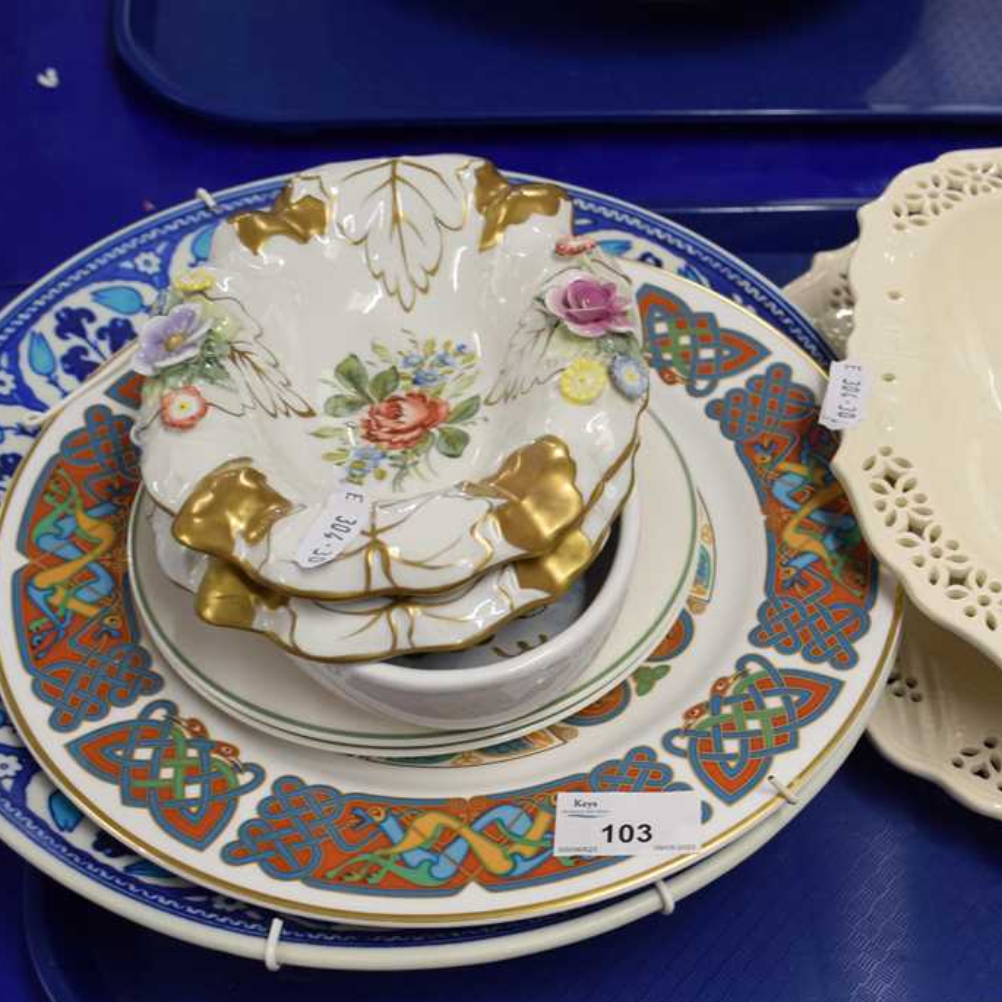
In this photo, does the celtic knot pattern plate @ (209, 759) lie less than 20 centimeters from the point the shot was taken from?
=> No
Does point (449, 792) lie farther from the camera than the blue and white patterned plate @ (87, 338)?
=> No
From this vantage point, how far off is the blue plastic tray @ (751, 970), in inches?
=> 21.9 inches
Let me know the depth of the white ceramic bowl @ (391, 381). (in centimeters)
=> 51.7 centimeters
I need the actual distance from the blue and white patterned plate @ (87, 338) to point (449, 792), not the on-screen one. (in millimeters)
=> 203 millimeters
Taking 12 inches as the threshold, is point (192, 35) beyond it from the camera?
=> Yes
